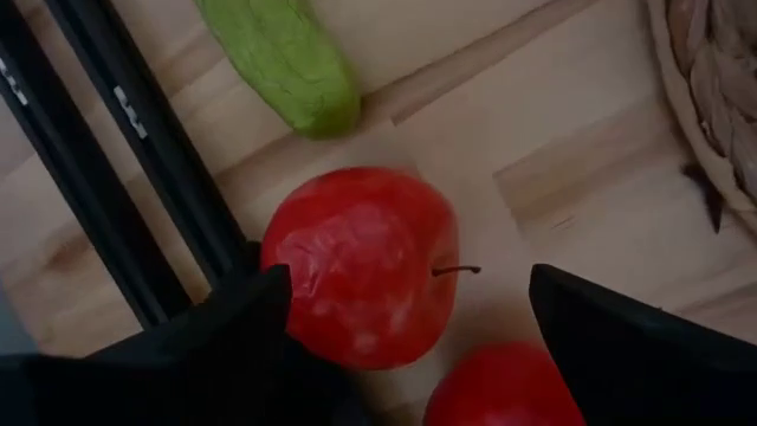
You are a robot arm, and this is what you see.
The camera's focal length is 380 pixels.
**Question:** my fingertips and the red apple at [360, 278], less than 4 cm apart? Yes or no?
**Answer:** Yes.

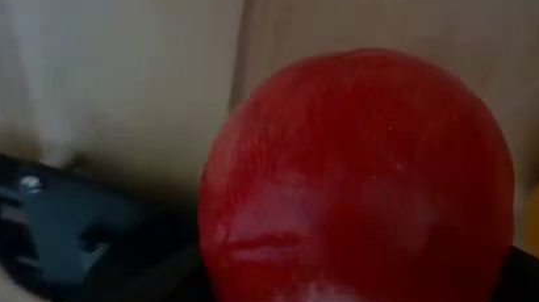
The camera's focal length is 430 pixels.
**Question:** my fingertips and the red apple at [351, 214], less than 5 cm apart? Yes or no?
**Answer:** Yes.

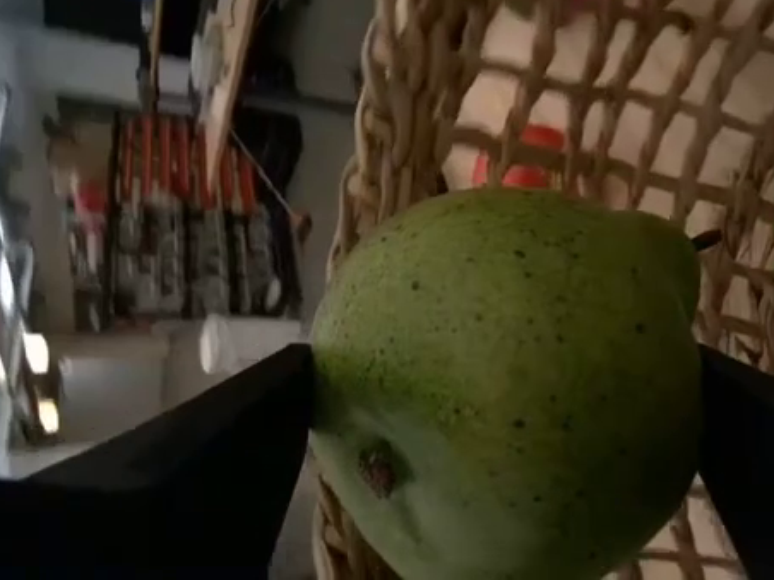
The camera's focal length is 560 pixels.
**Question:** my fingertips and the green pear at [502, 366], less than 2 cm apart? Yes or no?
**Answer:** No.

